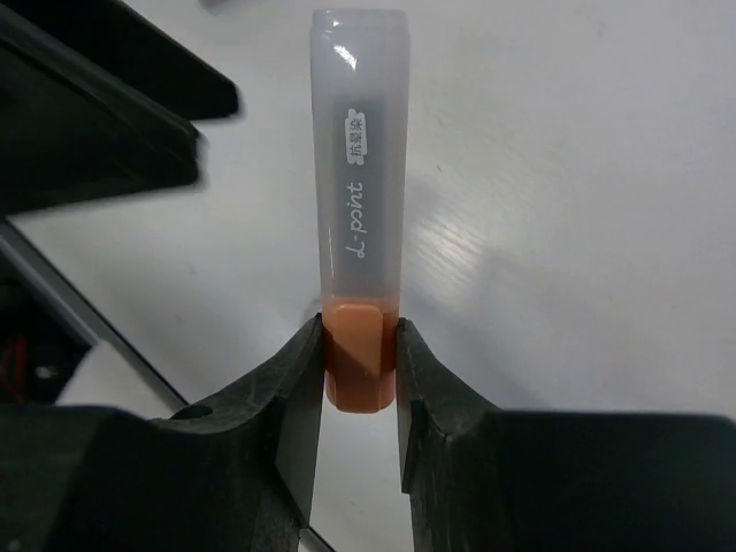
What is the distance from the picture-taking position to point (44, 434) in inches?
1.30

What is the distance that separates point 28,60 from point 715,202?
316mm

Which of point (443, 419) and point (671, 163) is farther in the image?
point (671, 163)

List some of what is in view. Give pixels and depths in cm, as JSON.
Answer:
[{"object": "translucent barrel", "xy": [359, 207], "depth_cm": 12.0}]

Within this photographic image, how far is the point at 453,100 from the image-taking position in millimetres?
318

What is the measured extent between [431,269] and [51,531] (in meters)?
0.284

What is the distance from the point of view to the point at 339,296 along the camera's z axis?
0.131 meters

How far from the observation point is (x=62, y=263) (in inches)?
16.53

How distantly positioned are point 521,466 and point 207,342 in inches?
14.17

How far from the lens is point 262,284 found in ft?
1.141

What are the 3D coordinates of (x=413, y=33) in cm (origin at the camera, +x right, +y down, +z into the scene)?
(2.6, -17.8, 33.4)

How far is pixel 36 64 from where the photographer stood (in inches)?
3.47

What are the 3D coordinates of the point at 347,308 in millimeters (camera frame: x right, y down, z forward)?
(-9, 10, 131)

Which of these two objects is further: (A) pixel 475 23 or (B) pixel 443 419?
(A) pixel 475 23

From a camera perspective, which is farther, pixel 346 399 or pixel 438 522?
pixel 346 399

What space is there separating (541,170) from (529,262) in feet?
0.200

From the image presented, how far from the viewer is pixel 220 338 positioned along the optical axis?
0.354m

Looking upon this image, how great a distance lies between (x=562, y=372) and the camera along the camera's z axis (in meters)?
0.274
